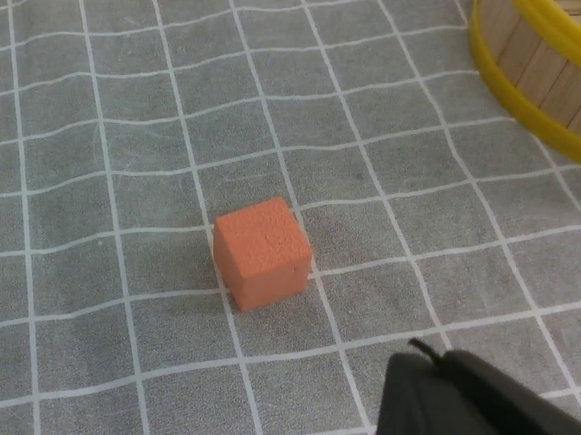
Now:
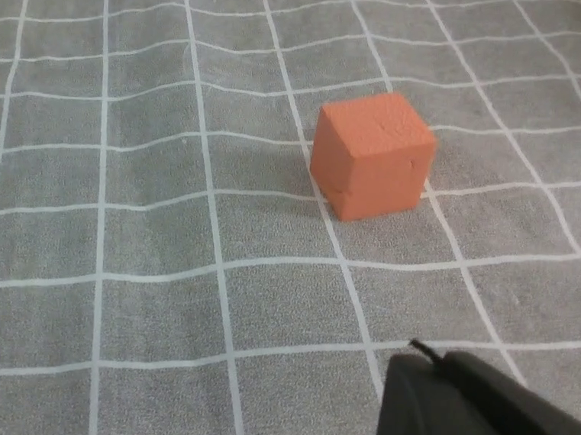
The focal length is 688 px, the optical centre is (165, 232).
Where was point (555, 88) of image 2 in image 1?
[429, 141]
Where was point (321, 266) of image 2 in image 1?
[223, 369]
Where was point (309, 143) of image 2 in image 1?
[212, 228]
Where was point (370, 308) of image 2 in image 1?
[264, 404]
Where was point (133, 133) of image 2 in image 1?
[54, 233]
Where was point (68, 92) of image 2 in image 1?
out of view
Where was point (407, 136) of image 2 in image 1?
[288, 246]
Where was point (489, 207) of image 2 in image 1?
[364, 285]
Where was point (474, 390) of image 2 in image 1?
on the gripper
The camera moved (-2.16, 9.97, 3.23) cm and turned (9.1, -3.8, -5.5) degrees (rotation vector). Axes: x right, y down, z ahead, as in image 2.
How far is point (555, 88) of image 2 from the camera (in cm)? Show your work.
Match in image 1: (429, 141)
Lens distortion: small
Corrected for the turn = (429, 141) rotated by (-9.1, 3.8, 5.5) degrees = (484, 278)
Shift in y = 278 - 88 = 190 px
Pixels from centre = 278 - 232 = 46 px
Depth = (focal length * move down - pixels from centre * move ahead) / shift = (688 * 9.97 - 46 * 3.23) / 190 = (6859.36 - 148.58) / 190 = 6710.78 / 190 = 35.3 cm
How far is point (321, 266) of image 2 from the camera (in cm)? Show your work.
Match in image 1: (223, 369)
Lens distortion: small
Corrected for the turn = (223, 369) rotated by (-9.1, 3.8, 5.5) degrees = (254, 496)
Shift in y = 496 - 266 = 230 px
Pixels from centre = 496 - 232 = 264 px
Depth = (focal length * move down - pixels from centre * move ahead) / shift = (688 * 9.97 - 264 * 3.23) / 230 = (6859.36 - 852.72) / 230 = 6006.64 / 230 = 26.1 cm
